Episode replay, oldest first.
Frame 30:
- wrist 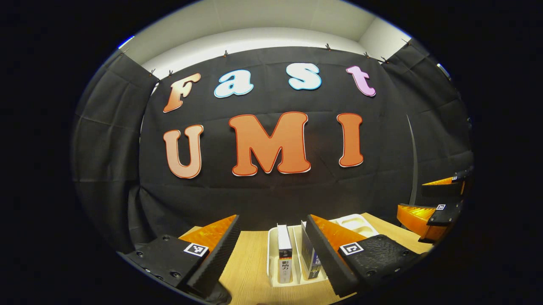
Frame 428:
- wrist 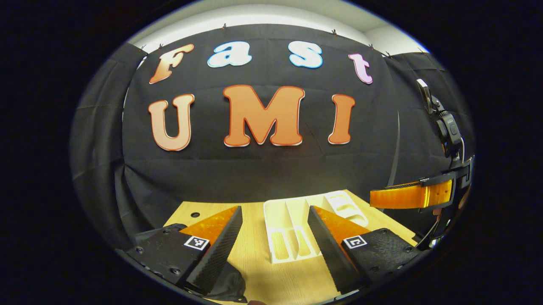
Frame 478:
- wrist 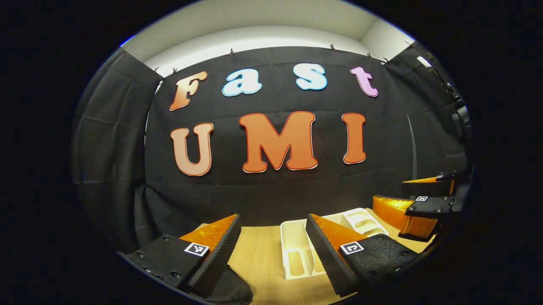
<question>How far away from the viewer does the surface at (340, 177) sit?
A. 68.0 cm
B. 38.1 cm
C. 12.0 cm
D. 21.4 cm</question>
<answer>A.</answer>
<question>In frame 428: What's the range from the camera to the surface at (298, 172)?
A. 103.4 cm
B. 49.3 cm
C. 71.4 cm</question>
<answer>C.</answer>
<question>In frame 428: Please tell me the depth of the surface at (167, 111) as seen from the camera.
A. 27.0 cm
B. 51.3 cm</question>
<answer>B.</answer>
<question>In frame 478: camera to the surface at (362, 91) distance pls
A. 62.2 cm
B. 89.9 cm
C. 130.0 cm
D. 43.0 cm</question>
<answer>A.</answer>
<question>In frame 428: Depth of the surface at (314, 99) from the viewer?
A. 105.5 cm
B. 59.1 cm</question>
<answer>B.</answer>
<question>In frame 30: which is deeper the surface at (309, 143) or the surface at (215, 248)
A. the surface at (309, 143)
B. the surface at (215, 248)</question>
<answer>A.</answer>
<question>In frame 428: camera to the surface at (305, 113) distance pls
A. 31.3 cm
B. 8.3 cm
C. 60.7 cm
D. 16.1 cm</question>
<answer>C.</answer>
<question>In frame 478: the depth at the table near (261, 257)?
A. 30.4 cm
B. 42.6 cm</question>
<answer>B.</answer>
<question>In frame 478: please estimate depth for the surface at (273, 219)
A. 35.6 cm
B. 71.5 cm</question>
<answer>B.</answer>
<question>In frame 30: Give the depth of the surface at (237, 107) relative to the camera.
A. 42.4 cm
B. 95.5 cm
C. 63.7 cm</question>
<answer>C.</answer>
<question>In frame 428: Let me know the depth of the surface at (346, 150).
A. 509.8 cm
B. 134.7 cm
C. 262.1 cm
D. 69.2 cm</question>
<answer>D.</answer>
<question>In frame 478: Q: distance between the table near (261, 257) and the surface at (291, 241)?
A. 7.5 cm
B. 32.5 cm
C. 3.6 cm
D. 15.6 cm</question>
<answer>D.</answer>
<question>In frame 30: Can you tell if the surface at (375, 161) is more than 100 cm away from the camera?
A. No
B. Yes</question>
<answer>A.</answer>
